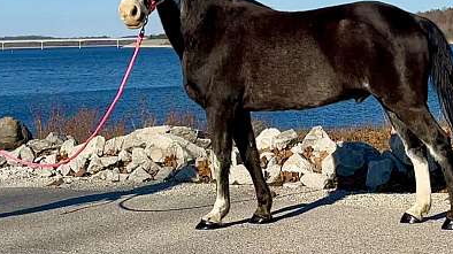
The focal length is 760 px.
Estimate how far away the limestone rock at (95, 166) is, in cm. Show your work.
Edges: (94, 156), (94, 174)
True size ~ 23.2 cm
Size in the image = 174 - 156 = 18 px
Depth = focal length * true size / size in the image = 760 * 23.2 / 18 = 979.6 cm
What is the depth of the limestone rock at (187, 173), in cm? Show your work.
Edges: (173, 177), (198, 177)
True size ~ 31.2 cm
Size in the image = 198 - 173 = 25 px
Depth = focal length * true size / size in the image = 760 * 31.2 / 25 = 948.5 cm
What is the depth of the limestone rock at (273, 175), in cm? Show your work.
Edges: (273, 164), (273, 184)
True size ~ 22.9 cm
Size in the image = 184 - 164 = 20 px
Depth = focal length * true size / size in the image = 760 * 22.9 / 20 = 870.2 cm
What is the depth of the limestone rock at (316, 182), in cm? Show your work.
Edges: (300, 178), (328, 185)
True size ~ 33.2 cm
Size in the image = sqrt((328 - 300)**2 + (185 - 178)**2) = 29 px
Depth = focal length * true size / size in the image = 760 * 33.2 / 29 = 870.1 cm
